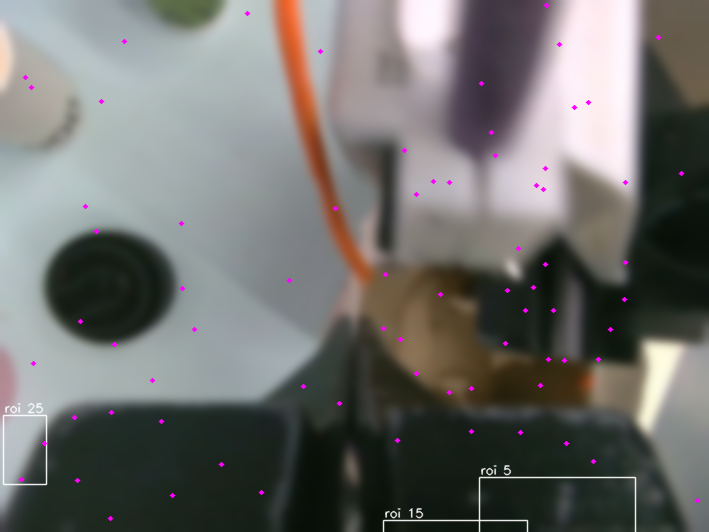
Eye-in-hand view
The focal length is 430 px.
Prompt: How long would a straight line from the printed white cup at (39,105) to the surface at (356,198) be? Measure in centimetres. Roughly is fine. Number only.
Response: 24

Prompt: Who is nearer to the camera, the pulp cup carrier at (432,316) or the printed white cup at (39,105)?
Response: pulp cup carrier

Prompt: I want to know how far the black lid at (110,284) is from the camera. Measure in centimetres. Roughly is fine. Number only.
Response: 32

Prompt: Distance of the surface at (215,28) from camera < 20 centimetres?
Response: no

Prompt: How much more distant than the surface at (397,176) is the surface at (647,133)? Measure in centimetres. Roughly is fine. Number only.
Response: 5

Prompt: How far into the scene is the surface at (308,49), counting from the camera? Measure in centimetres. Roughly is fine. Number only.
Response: 37

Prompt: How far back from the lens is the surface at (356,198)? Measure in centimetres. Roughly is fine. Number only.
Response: 37

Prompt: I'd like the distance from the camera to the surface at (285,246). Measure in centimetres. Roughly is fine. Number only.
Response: 37

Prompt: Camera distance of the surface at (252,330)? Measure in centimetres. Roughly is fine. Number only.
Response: 37

